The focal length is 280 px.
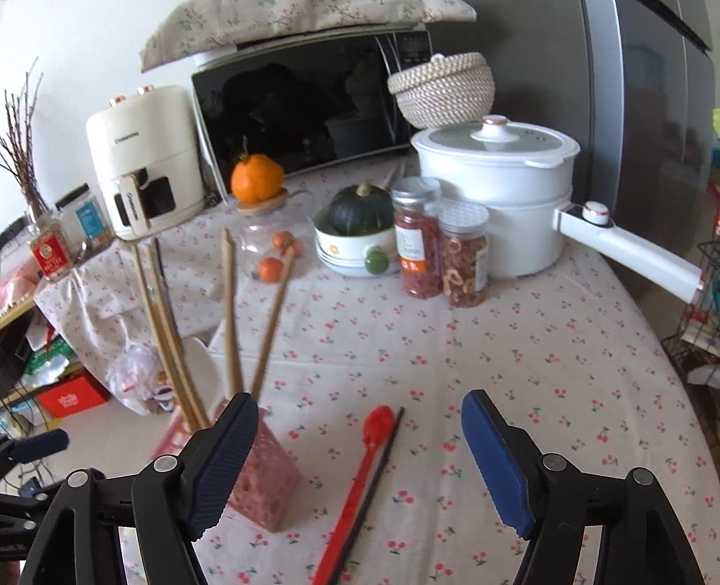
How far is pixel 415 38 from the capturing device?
48.5 cm

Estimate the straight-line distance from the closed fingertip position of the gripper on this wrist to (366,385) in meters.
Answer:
0.22

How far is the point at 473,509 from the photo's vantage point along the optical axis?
0.22 metres

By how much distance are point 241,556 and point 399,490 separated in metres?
0.15

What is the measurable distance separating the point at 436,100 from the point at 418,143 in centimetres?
9.1

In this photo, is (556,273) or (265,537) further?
(556,273)

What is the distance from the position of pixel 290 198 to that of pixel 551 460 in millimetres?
518

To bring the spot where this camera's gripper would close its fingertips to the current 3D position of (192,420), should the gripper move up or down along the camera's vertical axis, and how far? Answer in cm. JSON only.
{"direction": "down", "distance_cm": 5.2}

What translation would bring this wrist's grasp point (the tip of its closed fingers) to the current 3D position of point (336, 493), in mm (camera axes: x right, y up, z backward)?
(-23, -129, -126)

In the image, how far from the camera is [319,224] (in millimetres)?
488

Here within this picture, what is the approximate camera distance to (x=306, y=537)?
0.733ft

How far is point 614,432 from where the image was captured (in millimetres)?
233

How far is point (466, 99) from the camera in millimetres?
407

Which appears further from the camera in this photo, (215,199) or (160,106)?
(215,199)

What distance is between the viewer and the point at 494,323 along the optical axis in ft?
1.25

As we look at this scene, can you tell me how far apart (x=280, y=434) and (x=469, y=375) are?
0.20 metres

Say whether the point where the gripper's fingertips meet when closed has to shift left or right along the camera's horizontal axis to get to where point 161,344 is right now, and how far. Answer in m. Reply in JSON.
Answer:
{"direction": "left", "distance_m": 0.144}

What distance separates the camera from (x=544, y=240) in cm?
38.5

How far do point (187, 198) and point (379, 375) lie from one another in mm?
528

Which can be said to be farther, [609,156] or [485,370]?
[609,156]

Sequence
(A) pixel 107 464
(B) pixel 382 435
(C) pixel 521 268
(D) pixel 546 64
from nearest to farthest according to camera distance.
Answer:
(B) pixel 382 435
(C) pixel 521 268
(D) pixel 546 64
(A) pixel 107 464

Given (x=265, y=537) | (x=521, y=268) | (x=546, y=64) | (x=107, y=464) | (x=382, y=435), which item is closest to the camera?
(x=265, y=537)

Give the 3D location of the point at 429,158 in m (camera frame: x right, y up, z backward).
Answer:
(0.086, 0.182, -0.384)

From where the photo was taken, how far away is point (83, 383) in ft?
2.26

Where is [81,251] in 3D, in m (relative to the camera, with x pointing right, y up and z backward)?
(-0.615, 0.112, -0.531)

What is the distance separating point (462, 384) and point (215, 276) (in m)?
0.54

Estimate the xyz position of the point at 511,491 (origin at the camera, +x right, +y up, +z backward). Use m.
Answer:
(0.038, -0.048, -0.068)
